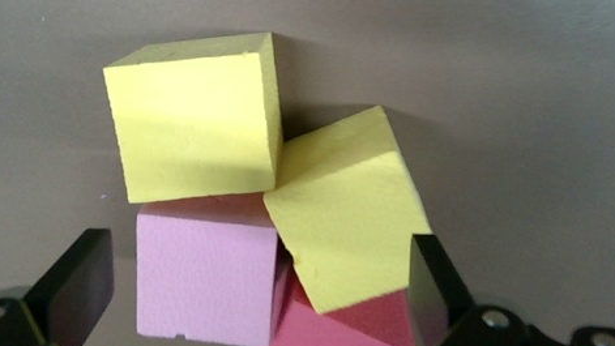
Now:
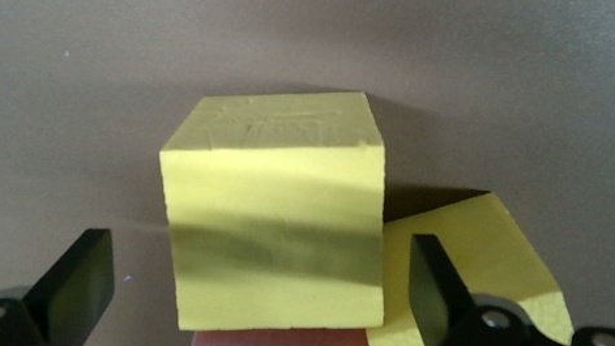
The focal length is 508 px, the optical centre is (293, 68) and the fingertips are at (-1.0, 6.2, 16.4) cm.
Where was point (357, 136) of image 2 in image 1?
[244, 49]
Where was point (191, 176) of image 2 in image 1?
[126, 84]
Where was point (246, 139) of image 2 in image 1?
[166, 58]
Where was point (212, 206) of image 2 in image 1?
[142, 106]
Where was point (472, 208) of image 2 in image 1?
[360, 117]
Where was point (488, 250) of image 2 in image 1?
[360, 137]
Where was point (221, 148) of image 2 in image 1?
[146, 63]
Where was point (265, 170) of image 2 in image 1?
[178, 76]
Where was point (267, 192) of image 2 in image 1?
[180, 93]
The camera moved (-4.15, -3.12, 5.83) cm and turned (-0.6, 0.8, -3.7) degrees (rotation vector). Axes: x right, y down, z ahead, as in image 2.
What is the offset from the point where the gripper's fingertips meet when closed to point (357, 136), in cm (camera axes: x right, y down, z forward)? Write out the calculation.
In image 1: (244, 49)
Lens distortion: small
With the camera's turn undone = (244, 49) rotated by (0.6, -0.8, 3.7) degrees = (238, 40)
Shift in x = 238 - 357 = -119 px
Pixels from centre = 238 - 293 = -55 px
Depth = (focal length * move right - pixels from centre * move ahead) / shift = (508 * (-4.15) - (-55) * 5.83) / (-119) = (-2108.2 - (-320.65)) / (-119) = -1787.55 / (-119) = 15.0 cm
Right of the camera = (x - centre x) * depth / focal length = (357 - 293) * 15.0 / 508 = 1.9 cm
Down from the camera = (y - centre y) * depth / focal length = (136 - 68) * 15.0 / 508 = 2.0 cm
From the fingertips = (right, down, depth) - fingertips = (1.9, 2.0, 15.0) - (-1.0, 6.2, 16.4) = (2.9, -4.2, -1.4) cm
Between the fingers? no
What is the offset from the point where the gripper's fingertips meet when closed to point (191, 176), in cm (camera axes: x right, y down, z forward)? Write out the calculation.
In image 1: (126, 84)
Lens distortion: small
With the camera's turn undone = (126, 84) rotated by (0.6, -0.8, 3.7) degrees = (118, 68)
Shift in y = 68 - 176 = -108 px
Pixels from centre = 68 - 68 = 0 px
Depth = (focal length * move down - pixels from centre * move ahead) / shift = (508 * (-3.12) - 0 * 5.83) / (-108) = (-1584.96 - 0) / (-108) = -1584.96 / (-108) = 14.7 cm
Right of the camera = (x - centre x) * depth / focal length = (191 - 293) * 14.7 / 508 = -3.0 cm
Down from the camera = (y - centre y) * depth / focal length = (176 - 68) * 14.7 / 508 = 3.1 cm
From the fingertips = (right, down, depth) - fingertips = (-3.0, 3.1, 14.7) - (-1.0, 6.2, 16.4) = (-2.0, -3.1, -1.7) cm
Between the fingers? no
